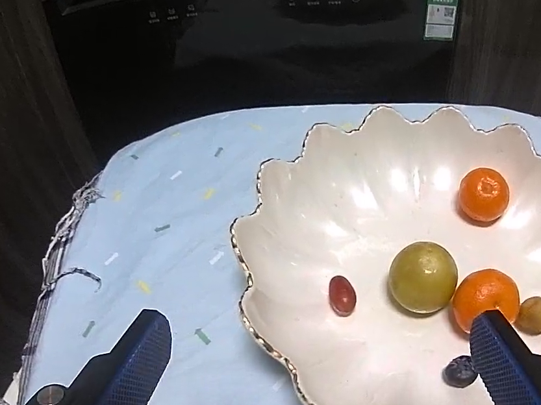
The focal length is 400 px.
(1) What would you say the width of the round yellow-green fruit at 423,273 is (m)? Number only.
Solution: 0.046
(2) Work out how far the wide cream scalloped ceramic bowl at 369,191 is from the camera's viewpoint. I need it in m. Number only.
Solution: 0.338
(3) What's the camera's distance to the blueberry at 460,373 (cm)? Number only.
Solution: 22.1
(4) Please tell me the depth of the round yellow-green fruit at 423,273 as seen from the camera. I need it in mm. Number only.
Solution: 246
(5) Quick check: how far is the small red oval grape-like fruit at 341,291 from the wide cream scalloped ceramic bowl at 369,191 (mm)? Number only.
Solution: 103
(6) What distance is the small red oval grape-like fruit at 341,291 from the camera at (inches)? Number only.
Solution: 10.6
